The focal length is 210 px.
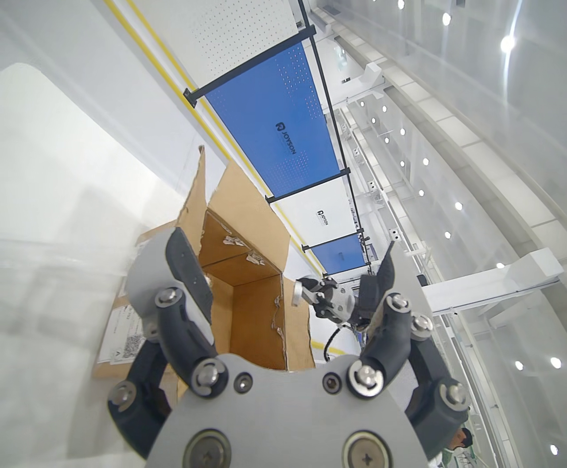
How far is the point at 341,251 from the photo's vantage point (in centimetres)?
402.8

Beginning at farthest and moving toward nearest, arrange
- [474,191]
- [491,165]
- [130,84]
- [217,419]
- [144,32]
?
[474,191] → [491,165] → [144,32] → [130,84] → [217,419]

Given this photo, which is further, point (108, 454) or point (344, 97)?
point (344, 97)

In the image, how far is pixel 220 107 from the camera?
6.568 ft

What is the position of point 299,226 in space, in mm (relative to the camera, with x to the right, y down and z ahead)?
(187, -125, 3461)

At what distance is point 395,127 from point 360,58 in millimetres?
2279

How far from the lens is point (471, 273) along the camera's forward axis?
5.139 meters

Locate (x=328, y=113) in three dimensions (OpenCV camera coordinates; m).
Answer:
(0.441, -1.333, 2.319)

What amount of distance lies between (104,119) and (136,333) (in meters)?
1.316

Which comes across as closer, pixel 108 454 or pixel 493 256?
pixel 108 454

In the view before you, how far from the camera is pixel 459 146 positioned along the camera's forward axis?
4459 millimetres

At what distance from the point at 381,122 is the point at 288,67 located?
5.888 metres

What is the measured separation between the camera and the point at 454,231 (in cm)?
541.4

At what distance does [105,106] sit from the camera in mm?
1064

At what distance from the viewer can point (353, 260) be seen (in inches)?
169.56

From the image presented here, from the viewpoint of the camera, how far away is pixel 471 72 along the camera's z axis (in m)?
3.827

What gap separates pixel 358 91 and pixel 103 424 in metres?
7.250

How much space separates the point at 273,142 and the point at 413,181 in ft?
17.539

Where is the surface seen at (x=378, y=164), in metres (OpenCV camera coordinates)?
(2.800, -2.171, 6.548)

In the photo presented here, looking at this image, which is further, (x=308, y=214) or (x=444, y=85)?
(x=444, y=85)

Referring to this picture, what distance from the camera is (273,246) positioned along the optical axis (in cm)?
53.3

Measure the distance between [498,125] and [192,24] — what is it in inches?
212.93

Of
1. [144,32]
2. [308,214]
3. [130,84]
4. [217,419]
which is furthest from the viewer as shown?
[308,214]
